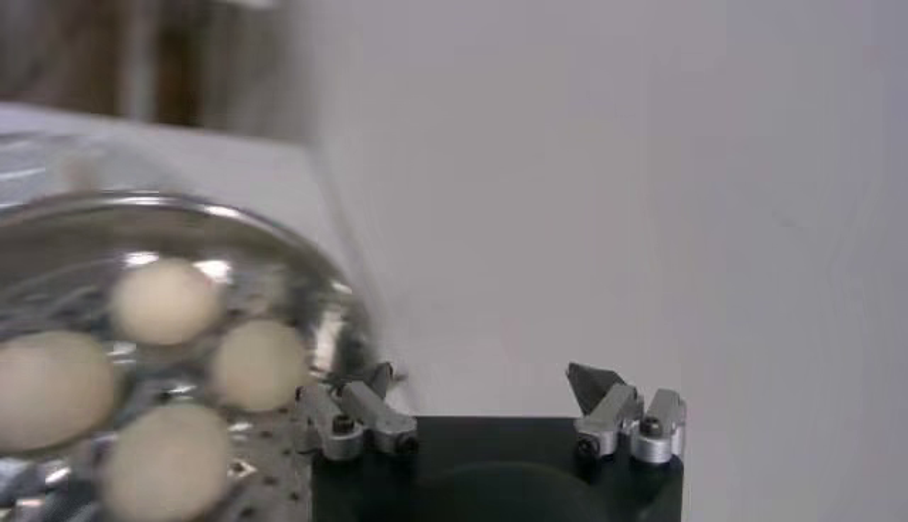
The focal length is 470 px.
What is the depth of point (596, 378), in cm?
19.9
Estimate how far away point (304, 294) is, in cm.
40.3
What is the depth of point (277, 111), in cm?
109.6
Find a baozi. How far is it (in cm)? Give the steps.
Position in the image: (163, 301)
Edges: (147, 265), (184, 340)
Span in pixels = √((184 − 147)² + (340 − 265)²) = 84 px
True span ≈ 6.6 cm
Distance = focal length × true span / span in pixels = 470 × 6.6 / 84 = 36.9 cm
